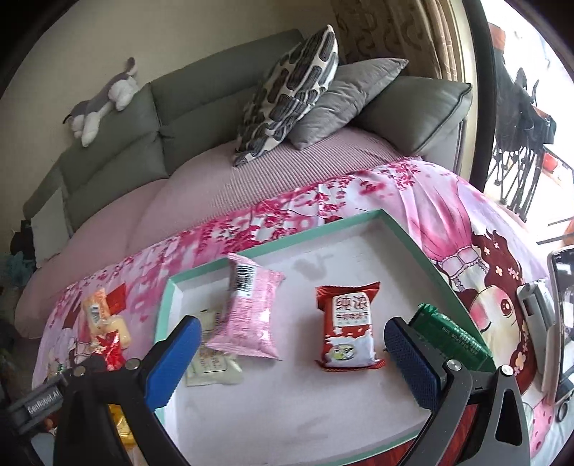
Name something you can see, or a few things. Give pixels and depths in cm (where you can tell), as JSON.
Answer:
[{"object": "plush toy", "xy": [104, 100]}, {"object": "phone", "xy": [560, 323]}, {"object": "pale packet", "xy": [212, 369], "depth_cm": 17.9}]

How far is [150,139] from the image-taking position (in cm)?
78.4

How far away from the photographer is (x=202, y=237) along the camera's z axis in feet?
1.18

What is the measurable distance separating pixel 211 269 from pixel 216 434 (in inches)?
7.64

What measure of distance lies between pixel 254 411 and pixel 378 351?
0.12 meters

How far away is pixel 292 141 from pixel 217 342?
486 millimetres

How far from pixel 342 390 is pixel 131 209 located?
33.69 inches

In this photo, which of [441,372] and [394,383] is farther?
[394,383]

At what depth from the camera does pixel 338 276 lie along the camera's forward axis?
0.783 ft

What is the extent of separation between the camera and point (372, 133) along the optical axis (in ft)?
1.64

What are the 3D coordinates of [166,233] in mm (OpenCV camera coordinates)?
(-267, -42, 421)

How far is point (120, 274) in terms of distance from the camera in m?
0.35

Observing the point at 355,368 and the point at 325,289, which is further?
the point at 325,289

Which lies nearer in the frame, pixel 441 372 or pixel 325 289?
pixel 441 372

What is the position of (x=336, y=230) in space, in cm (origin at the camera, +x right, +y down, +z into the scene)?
(5.6, -2.7, 26.7)

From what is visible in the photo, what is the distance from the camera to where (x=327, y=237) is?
27.0 cm

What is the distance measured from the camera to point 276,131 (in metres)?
0.47

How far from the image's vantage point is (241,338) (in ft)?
0.57
